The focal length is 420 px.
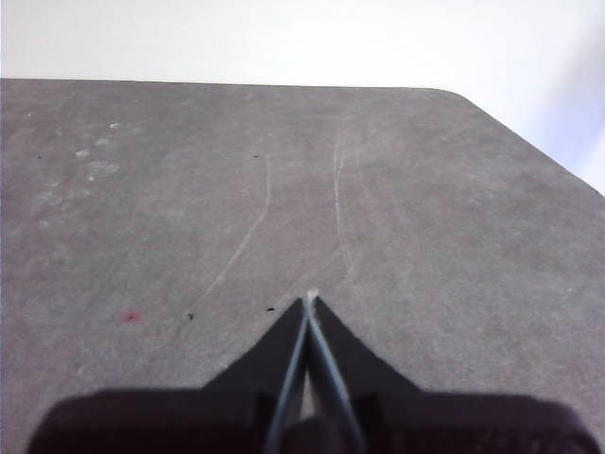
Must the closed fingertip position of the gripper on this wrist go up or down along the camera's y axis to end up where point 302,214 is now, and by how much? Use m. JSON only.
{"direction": "up", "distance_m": 0.037}

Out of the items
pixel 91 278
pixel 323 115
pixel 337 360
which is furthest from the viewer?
pixel 323 115

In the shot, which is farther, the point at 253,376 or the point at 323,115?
the point at 323,115

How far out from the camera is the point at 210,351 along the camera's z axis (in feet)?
0.852

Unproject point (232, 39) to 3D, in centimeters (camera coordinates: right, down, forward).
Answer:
(-12.2, -29.1, 66.7)

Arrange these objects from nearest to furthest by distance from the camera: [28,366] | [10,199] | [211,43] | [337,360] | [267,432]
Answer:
1. [267,432]
2. [337,360]
3. [28,366]
4. [10,199]
5. [211,43]

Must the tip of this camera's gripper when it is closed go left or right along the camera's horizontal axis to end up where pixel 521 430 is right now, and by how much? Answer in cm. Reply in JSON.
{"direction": "right", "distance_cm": 2.6}

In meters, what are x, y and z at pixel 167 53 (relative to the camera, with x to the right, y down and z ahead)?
(-0.222, -0.268, 0.667)

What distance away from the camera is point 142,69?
675 millimetres

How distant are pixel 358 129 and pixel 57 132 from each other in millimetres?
374

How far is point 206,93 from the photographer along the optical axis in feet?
2.192

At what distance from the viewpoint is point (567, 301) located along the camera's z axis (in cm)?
32.2

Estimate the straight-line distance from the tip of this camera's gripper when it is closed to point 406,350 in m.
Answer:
0.161

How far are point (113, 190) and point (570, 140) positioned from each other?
84.4 centimetres

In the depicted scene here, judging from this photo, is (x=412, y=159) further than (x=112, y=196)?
Yes

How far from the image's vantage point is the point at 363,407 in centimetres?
6.5

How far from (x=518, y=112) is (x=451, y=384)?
69.8 cm

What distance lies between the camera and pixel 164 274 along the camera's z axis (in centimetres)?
31.2

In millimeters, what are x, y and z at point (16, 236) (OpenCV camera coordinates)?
(-230, 9, 334)

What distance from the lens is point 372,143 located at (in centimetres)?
54.9

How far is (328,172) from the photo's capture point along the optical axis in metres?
0.472

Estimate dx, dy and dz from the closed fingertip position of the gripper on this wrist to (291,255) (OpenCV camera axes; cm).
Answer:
(-1.5, -0.2, 20.9)

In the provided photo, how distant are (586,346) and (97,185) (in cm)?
42.3

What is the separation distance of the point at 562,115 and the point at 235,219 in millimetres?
731

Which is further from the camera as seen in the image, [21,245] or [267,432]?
[21,245]

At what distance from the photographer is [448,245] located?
372 millimetres

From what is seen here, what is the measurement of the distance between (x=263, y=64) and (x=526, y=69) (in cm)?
46.1
